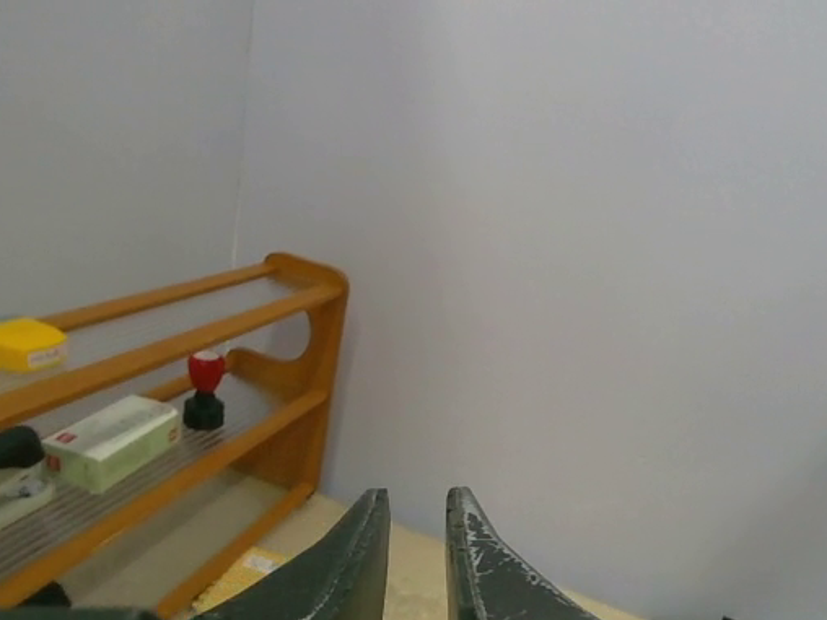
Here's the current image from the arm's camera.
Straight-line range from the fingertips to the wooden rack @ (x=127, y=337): 42.8 cm.
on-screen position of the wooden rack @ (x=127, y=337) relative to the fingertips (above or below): Above.
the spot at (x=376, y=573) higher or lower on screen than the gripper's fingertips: Lower.
